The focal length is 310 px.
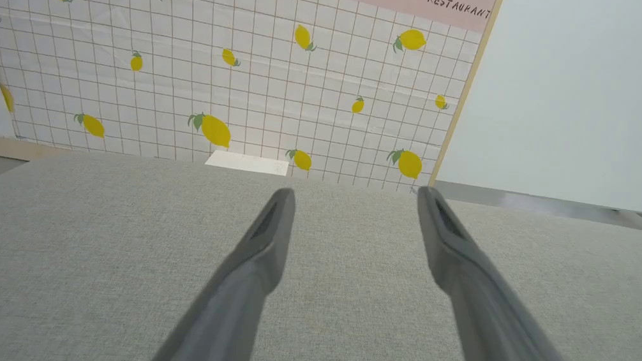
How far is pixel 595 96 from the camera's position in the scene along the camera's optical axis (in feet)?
3.27

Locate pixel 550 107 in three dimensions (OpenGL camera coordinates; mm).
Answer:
(807, 259, -1017)

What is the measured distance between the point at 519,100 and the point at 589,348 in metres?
0.98

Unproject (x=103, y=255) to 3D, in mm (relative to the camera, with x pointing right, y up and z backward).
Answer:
(-181, -62, -267)

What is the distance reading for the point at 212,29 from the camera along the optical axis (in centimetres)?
78.6

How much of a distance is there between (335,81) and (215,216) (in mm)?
621

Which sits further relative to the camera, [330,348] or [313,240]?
[313,240]

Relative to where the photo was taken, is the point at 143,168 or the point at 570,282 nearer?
the point at 570,282

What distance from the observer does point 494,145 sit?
1.09 metres

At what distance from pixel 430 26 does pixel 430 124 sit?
0.27 metres

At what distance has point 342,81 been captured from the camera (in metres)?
0.85

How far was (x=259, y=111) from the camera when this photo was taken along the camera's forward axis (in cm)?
89.4

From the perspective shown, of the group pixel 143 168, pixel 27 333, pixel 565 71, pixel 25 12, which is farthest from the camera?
pixel 565 71

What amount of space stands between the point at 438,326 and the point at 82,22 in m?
1.01

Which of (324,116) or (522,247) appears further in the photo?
(324,116)

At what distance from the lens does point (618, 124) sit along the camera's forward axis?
1.04 m

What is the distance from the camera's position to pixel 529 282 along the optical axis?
314 mm

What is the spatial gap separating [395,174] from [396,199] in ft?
1.81

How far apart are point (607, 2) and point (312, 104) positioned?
0.98 metres

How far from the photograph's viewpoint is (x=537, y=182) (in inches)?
46.08

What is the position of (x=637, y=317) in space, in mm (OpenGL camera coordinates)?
(331, -145, -289)

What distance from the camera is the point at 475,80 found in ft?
3.20

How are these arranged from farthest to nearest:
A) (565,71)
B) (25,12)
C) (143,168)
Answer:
(565,71)
(25,12)
(143,168)
